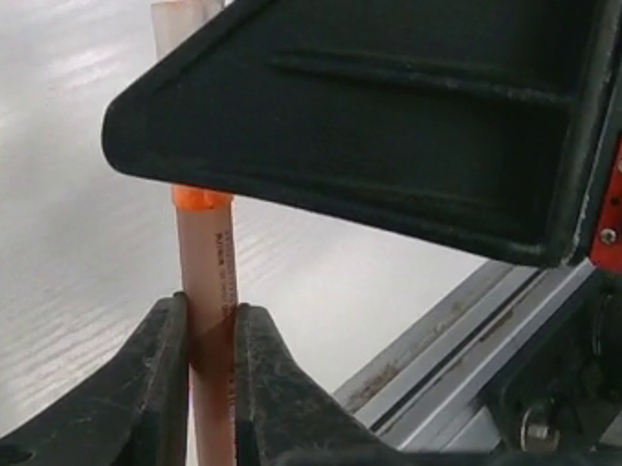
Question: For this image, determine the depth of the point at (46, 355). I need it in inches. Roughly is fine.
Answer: 9 inches.

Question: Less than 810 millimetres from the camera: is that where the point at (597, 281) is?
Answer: Yes.

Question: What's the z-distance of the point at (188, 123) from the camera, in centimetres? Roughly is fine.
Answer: 13 centimetres.

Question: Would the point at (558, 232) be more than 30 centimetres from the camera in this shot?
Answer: No.

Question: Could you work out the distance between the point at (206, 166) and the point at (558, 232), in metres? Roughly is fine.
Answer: 0.06 metres.

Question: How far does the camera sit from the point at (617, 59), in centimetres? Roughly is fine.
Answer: 10 centimetres.

